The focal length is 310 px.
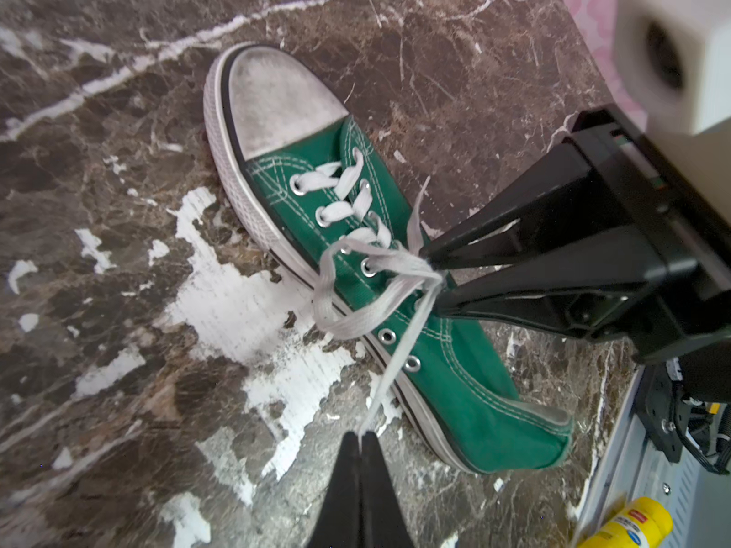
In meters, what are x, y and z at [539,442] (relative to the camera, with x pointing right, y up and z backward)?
(0.087, -0.079, -0.156)

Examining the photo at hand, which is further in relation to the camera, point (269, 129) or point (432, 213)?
point (432, 213)

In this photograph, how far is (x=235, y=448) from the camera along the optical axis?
0.142 meters

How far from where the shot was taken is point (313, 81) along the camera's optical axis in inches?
6.42

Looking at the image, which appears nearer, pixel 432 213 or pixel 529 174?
pixel 529 174

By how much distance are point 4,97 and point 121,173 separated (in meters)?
0.051

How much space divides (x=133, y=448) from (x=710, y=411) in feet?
1.910

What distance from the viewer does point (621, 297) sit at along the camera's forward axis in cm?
11.9

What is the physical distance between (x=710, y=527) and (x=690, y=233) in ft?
1.365

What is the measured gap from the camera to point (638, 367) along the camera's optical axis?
13.42 inches

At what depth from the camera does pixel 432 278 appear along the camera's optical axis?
150mm

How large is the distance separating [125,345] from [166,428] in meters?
0.038

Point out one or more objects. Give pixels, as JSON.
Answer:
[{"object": "laces", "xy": [400, 350]}]

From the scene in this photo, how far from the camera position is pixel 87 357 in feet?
0.403

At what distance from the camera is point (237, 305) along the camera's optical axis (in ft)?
0.510

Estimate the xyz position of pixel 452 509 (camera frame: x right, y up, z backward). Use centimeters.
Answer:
(5.4, -13.6, -19.1)

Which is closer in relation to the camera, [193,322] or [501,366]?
[193,322]

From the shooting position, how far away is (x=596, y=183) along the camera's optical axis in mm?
133
